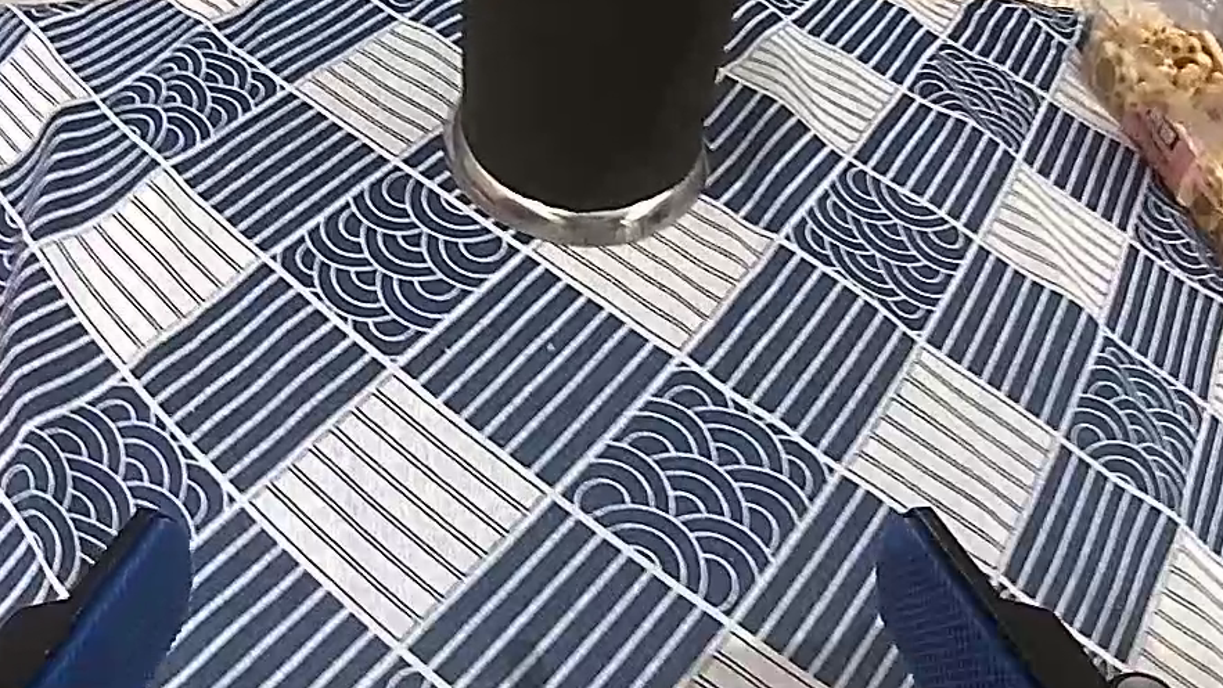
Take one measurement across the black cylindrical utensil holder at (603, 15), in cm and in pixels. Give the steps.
Physical size ~ 9.5 cm
Edges: (463, 1), (733, 13)
Size in the image = sqrt((733 - 463)**2 + (13 - 1)**2) = 270 px
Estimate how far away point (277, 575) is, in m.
0.292
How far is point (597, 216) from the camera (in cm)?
35.1
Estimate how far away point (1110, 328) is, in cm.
35.7
